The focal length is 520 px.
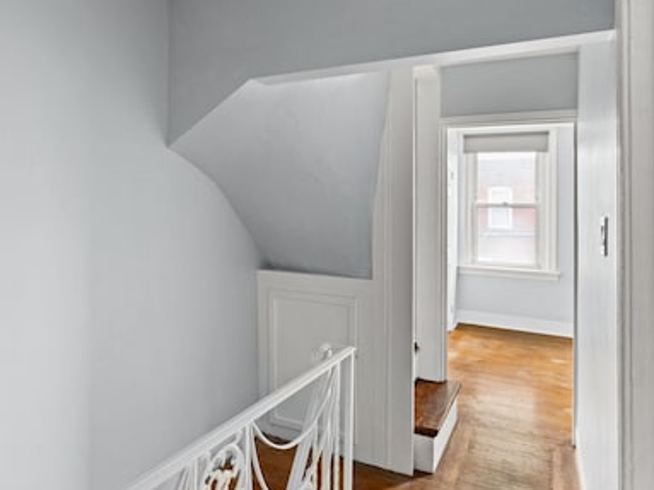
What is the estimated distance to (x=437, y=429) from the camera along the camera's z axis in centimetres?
292

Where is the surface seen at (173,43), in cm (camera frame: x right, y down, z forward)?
(-66, -87, 215)

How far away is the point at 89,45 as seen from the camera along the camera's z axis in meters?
1.76

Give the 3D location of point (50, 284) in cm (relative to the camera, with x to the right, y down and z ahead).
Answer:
(-94, 14, 166)

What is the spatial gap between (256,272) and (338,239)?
55 centimetres

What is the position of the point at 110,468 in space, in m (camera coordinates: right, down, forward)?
(-0.86, 0.89, 1.97)

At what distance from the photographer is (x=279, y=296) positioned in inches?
121

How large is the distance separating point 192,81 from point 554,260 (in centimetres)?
451

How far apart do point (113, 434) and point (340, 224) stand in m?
1.52

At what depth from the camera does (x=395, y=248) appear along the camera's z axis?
2.80m

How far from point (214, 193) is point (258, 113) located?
0.52 m

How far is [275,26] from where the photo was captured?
6.31 feet

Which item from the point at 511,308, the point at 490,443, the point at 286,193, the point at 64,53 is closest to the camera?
the point at 64,53

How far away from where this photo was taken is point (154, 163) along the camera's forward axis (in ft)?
7.01

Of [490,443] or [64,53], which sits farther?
[490,443]

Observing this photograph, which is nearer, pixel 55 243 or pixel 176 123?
pixel 55 243

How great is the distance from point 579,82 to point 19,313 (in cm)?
304

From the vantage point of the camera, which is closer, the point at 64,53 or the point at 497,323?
the point at 64,53

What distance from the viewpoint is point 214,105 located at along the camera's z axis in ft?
6.84

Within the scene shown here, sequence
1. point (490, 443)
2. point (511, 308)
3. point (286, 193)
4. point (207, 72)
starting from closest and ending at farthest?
point (207, 72) < point (286, 193) < point (490, 443) < point (511, 308)

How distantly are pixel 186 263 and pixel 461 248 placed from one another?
4.13 m

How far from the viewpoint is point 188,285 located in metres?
2.42

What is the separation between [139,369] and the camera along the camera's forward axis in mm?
2108
